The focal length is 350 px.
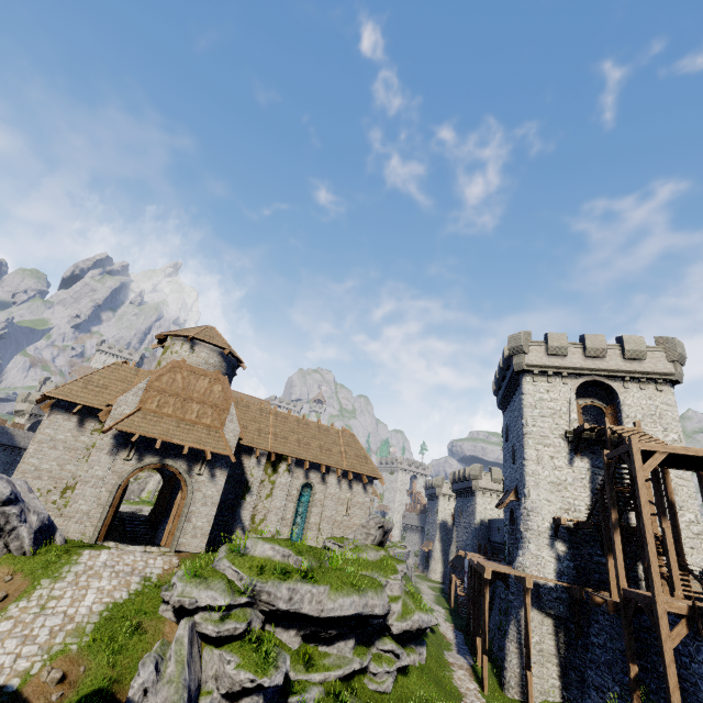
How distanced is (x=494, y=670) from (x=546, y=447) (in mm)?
14195

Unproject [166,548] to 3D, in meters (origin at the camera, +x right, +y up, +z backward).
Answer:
(-9.01, -9.60, -17.11)

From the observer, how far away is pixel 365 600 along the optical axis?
15.4 meters

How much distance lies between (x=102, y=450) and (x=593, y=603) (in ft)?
83.5

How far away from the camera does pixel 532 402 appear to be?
26.7 m

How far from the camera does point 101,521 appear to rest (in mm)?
15914

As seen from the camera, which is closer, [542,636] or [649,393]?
[542,636]

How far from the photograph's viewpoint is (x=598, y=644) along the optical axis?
17.1 metres

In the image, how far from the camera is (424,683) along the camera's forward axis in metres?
17.2

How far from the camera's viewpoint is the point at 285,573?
46.1 ft

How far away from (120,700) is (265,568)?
540cm

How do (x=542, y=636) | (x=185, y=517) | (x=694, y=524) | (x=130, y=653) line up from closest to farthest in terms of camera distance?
(x=130, y=653) → (x=185, y=517) → (x=542, y=636) → (x=694, y=524)

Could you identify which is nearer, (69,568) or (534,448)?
(69,568)

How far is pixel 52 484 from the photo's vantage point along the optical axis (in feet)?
58.3

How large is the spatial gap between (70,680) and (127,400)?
37.1 ft

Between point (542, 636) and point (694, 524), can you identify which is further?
point (694, 524)

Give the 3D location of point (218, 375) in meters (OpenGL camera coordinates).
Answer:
(-7.80, -1.38, -20.55)

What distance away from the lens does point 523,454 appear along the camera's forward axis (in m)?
25.6

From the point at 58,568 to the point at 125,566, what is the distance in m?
2.18

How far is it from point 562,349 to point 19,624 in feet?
105

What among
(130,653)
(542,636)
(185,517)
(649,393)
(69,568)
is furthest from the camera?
(649,393)

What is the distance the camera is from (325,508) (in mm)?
24734

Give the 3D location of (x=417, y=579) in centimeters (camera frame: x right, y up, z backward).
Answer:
(1110, -3806, -5869)
